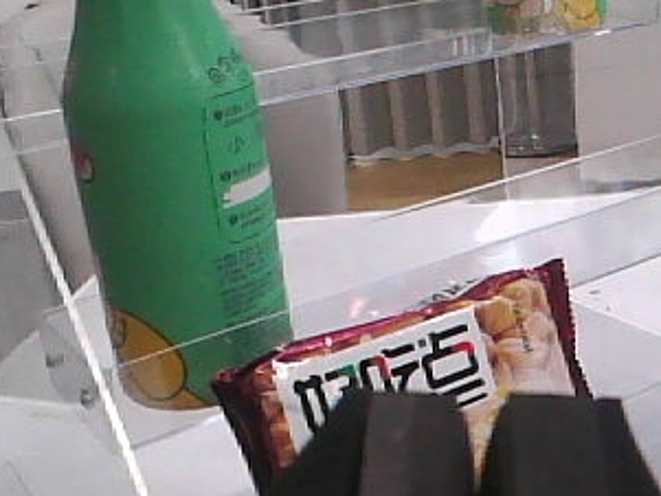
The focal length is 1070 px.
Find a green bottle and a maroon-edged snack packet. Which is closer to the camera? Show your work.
Green bottle: at (161, 88), depth ~ 35.4 cm
Maroon-edged snack packet: at (488, 339), depth ~ 39.5 cm
Compare the depths: 35.4 < 39.5
Closer to the camera: green bottle
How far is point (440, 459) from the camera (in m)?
0.104
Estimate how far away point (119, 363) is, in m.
0.393
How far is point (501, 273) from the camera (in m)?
0.418
